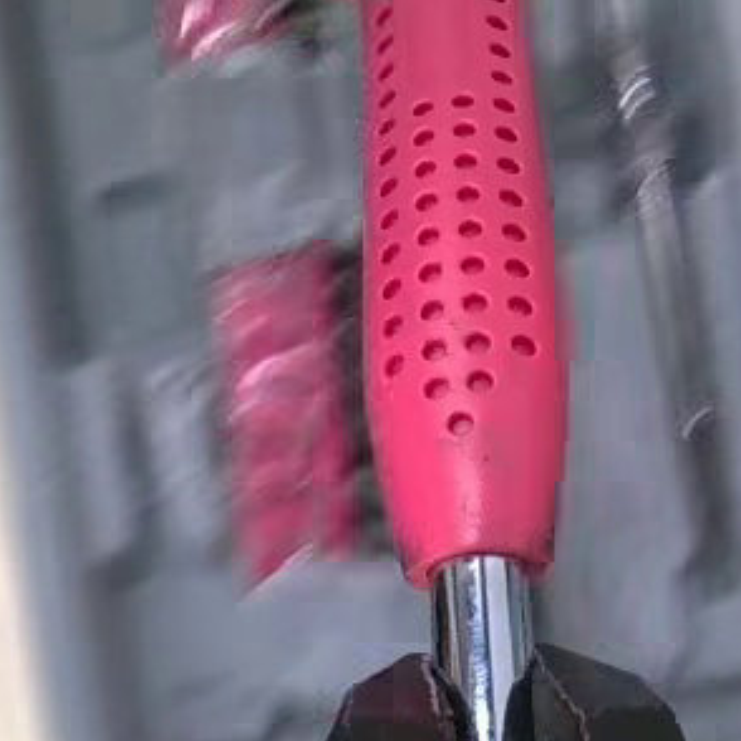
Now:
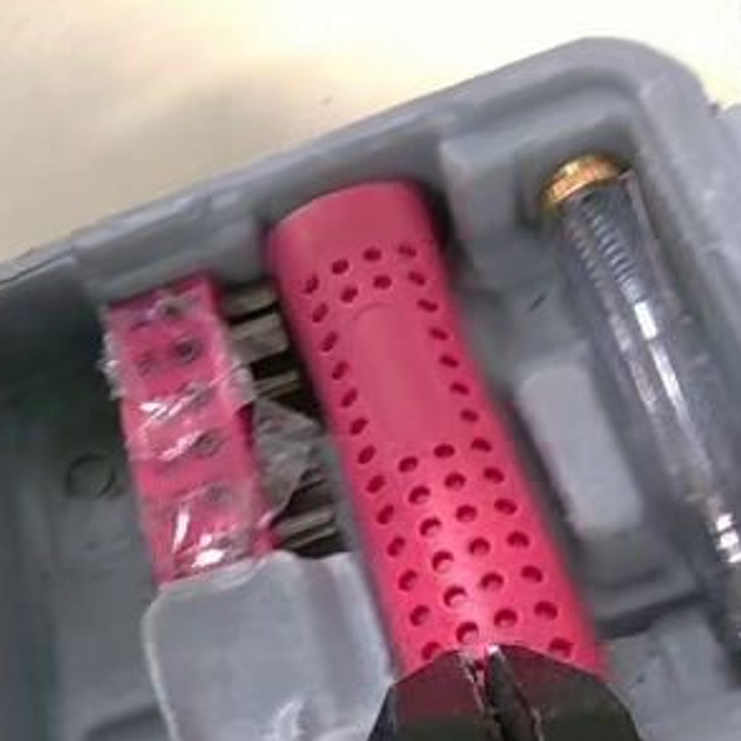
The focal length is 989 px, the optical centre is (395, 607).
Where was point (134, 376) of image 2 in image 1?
out of view
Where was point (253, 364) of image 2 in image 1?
out of view
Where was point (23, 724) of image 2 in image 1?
[49, 174]
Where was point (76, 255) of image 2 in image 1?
out of view
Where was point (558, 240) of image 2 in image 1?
out of view
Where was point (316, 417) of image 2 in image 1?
out of view
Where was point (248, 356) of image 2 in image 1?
out of view
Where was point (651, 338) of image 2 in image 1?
out of view
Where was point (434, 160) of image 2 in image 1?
out of view
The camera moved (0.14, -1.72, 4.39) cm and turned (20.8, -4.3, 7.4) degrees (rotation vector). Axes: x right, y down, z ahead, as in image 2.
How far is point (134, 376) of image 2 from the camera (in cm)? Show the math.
Match in image 1: out of view, so can't triangulate
Depth by eye: about 13.5 cm
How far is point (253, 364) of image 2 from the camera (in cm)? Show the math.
Match in image 1: out of view, so can't triangulate
Depth by eye: about 13.6 cm
